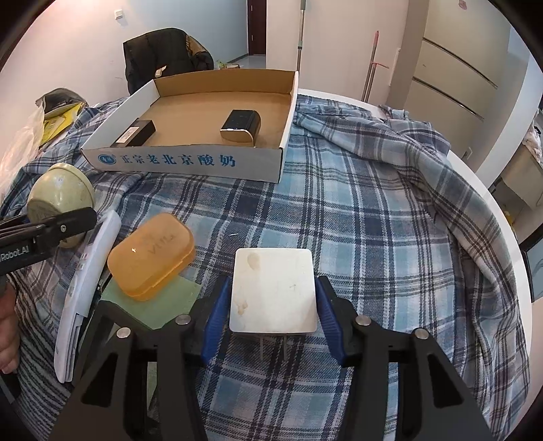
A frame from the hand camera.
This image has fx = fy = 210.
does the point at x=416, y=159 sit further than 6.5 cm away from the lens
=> Yes.
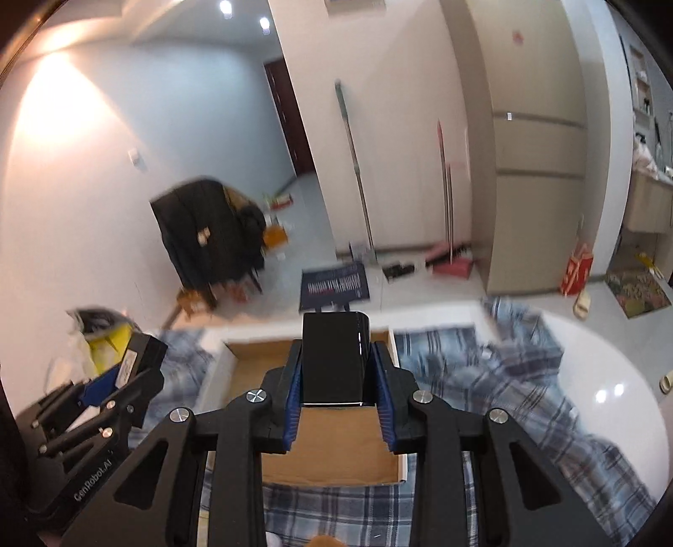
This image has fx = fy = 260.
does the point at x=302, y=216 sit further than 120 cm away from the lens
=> Yes.
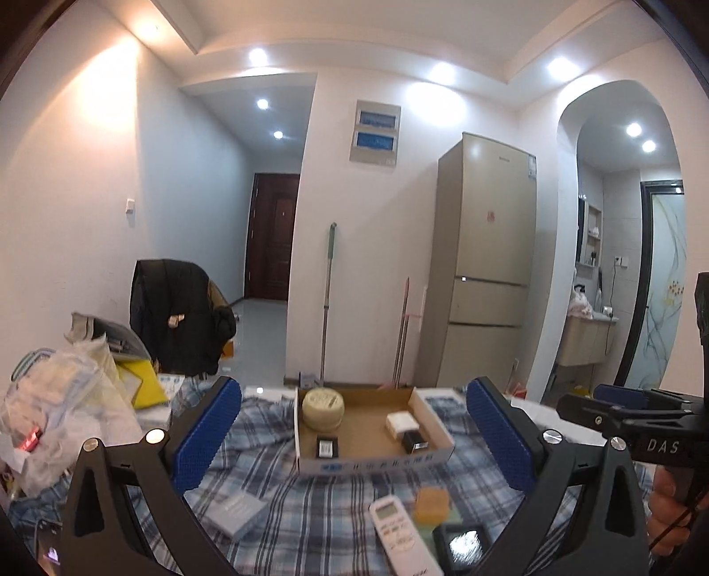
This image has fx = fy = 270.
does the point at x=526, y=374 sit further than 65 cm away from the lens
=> Yes.
